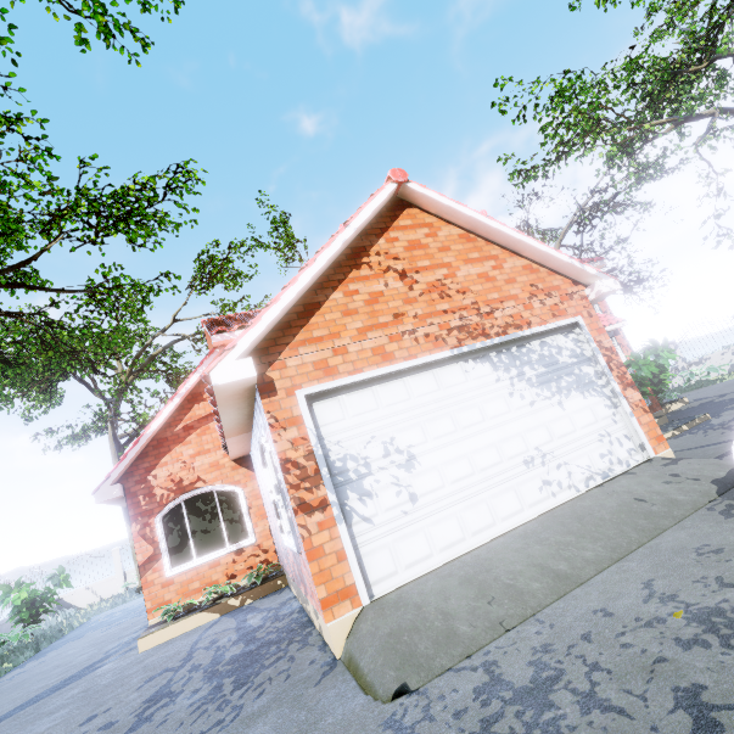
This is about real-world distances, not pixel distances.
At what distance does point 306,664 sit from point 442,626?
67.2 inches

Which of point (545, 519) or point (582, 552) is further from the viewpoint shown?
point (545, 519)

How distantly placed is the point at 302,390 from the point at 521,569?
3.18m

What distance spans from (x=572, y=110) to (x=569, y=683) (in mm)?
15051

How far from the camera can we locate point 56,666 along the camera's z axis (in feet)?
30.0

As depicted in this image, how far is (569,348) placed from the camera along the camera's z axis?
21.8 feet

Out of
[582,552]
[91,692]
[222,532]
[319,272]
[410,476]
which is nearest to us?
[582,552]

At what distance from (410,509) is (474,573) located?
39.9 inches

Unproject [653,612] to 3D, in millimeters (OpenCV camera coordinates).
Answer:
(2126, 1826, 2891)

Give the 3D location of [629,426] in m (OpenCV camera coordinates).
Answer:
(4.33, 0.98, 6.39)

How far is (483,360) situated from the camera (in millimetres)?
6050

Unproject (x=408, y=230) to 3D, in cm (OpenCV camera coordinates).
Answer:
(68, -225, 640)

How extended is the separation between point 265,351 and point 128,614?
556 inches

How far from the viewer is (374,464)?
16.4 feet

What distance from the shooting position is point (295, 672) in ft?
13.6

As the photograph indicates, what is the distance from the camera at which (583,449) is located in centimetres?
600

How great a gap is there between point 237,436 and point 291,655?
3864 mm

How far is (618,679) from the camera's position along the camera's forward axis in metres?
2.37

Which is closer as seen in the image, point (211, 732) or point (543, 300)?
point (211, 732)

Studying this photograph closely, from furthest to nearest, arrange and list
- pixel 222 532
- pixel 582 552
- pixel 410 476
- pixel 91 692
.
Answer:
pixel 222 532
pixel 91 692
pixel 410 476
pixel 582 552

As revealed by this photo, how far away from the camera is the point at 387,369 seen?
5362 mm

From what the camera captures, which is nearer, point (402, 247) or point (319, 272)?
point (319, 272)

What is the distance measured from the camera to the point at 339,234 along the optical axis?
5587 millimetres
